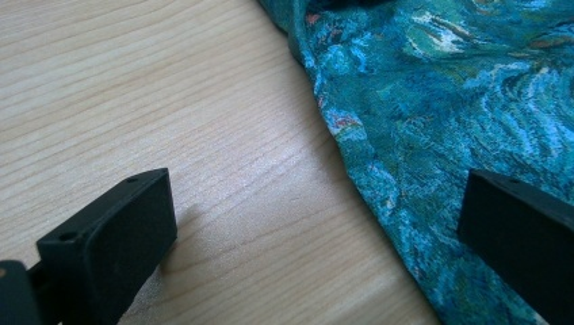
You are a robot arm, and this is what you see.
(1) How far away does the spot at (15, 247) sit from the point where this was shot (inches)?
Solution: 3.7 inches
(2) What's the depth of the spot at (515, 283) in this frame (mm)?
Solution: 67 millimetres
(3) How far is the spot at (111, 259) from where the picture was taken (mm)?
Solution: 60 millimetres
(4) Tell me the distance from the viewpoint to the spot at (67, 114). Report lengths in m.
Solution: 0.116 metres
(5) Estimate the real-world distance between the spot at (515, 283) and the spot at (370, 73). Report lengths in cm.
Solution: 9.0 centimetres
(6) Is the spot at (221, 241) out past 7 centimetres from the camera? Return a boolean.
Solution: true
